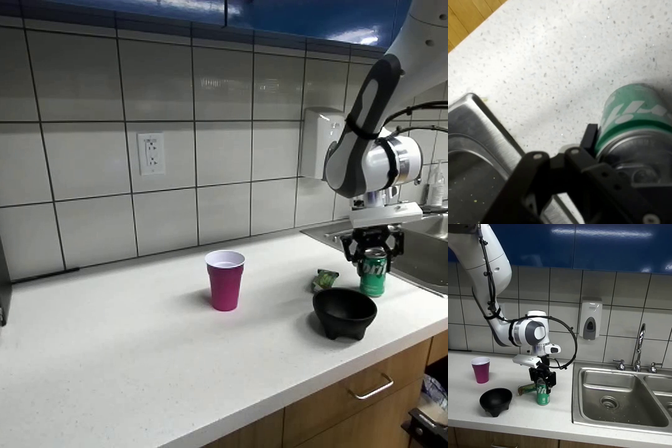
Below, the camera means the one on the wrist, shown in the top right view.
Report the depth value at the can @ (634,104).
around 14.7 cm
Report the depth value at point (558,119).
around 23.5 cm
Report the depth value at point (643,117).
around 12.6 cm
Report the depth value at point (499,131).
around 25.3 cm
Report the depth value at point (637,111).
around 13.5 cm
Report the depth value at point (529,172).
around 10.7 cm
